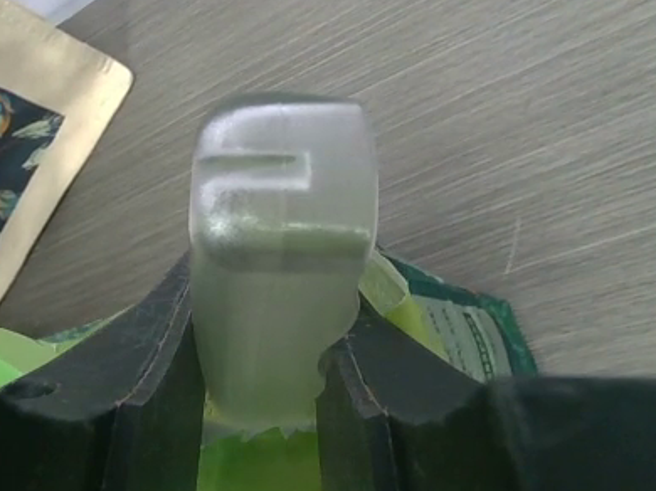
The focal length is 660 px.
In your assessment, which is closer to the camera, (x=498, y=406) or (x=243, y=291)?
(x=498, y=406)

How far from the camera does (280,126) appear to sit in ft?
0.25

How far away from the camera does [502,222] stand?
0.33 m

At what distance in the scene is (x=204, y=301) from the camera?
0.09m

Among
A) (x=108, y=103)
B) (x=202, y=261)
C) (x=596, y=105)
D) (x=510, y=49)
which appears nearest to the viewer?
(x=202, y=261)

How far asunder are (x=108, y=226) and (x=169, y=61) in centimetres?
12.9

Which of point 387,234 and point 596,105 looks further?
point 387,234

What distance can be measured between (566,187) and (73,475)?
0.978ft

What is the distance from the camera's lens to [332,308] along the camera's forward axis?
8.8 cm

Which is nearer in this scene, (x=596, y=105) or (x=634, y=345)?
(x=634, y=345)

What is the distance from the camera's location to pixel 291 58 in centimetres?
41.4

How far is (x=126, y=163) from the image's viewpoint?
18.40 inches

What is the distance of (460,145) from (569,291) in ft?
0.30

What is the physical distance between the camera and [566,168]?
31.6cm

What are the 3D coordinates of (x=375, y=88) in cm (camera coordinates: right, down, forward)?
(2.7, -9.1, 37.8)

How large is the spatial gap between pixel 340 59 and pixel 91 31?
254mm

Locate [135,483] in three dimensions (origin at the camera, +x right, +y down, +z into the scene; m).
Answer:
(-0.019, 0.023, 0.065)

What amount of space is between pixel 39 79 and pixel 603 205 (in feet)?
1.23

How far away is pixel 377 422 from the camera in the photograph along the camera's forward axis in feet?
0.21

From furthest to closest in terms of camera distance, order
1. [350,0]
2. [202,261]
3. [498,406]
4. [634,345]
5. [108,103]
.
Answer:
[108,103] → [350,0] → [634,345] → [202,261] → [498,406]

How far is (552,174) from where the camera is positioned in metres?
0.32

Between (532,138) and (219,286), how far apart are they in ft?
0.90

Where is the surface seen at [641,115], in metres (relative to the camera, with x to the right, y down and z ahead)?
(0.141, -0.059, 0.305)
